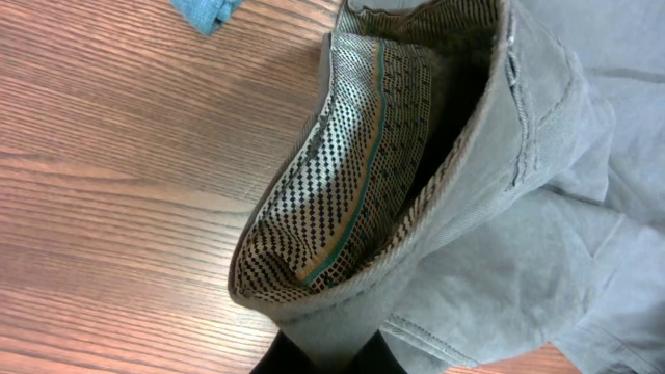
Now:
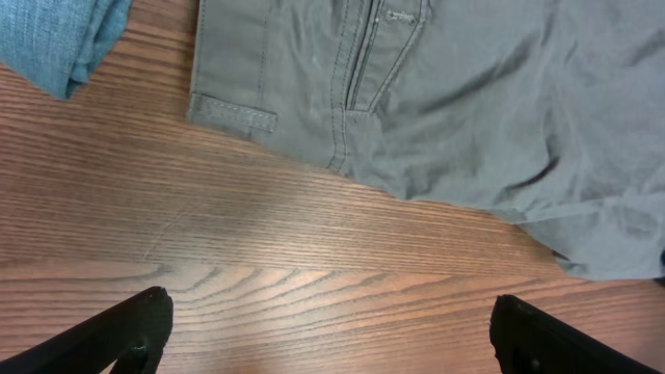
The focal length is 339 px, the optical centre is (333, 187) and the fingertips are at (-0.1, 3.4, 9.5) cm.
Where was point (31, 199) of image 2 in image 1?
[163, 128]
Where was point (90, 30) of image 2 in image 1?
out of view
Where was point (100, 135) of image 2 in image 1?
[225, 76]
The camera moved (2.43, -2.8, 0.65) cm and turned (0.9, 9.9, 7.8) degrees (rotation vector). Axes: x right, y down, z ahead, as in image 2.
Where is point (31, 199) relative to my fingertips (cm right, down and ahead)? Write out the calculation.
Same point in image 1: (163, 128)
Lens distortion: small
Corrected for the turn = (163, 128) rotated by (-0.9, -9.9, -7.8) degrees = (75, 158)
Disparity in x = 75 - 31 = 44 px
Pixels from centre = 75 - 333 = -258 px
Depth = (focal length * move right - pixels from centre * move ahead) / disparity = (339 * 2.43 - (-258) * 0.65) / 44 = (823.77 - (-167.7)) / 44 = 991.47 / 44 = 22.5 cm
Right of the camera ≈ -20.4 cm
Down from the camera ≈ 0.8 cm
From the fingertips = (right, down, depth) - fingertips = (-20.4, 0.8, 22.5) - (-0.1, 3.4, 9.5) = (-20.3, -2.6, 13.0) cm
Between the fingers? no
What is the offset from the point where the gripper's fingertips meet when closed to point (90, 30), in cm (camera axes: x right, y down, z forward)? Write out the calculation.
Same point in image 1: out of view, so can't triangulate
Depth by eye ≈ 16.5 cm
Right of the camera ≈ -12.0 cm
Down from the camera ≈ -7.8 cm
From the fingertips = (right, down, depth) - fingertips = (-12.0, -7.8, 16.5) - (-0.1, 3.4, 9.5) = (-11.9, -11.2, 7.0) cm
Between the fingers? no
